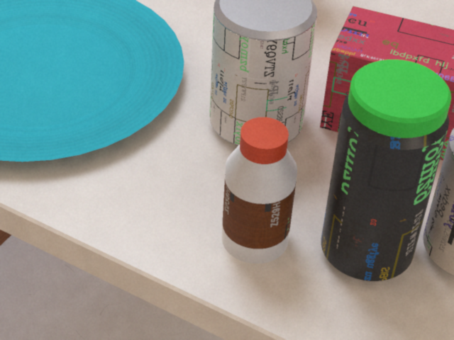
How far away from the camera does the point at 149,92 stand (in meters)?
0.75

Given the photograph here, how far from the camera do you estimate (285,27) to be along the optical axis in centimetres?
65.0

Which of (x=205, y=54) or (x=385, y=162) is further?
(x=205, y=54)

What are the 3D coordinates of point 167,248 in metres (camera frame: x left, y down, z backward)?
(0.041, 0.054, -0.646)

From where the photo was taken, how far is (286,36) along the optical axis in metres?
0.65

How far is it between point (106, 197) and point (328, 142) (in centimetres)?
17.8

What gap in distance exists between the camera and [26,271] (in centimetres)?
163.4

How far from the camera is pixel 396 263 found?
2.026 feet

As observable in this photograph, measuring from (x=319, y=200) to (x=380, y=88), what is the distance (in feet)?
0.50

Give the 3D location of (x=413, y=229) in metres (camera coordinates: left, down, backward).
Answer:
(-0.119, 0.038, -0.601)

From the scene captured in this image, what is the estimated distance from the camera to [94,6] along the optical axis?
0.83 meters

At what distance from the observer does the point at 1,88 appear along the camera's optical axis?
29.78 inches

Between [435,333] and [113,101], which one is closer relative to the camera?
[435,333]

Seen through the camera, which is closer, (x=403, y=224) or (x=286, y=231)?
(x=403, y=224)

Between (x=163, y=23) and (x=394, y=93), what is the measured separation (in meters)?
0.32

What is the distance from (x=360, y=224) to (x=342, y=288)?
2.25 inches

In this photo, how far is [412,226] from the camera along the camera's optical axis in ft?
1.96
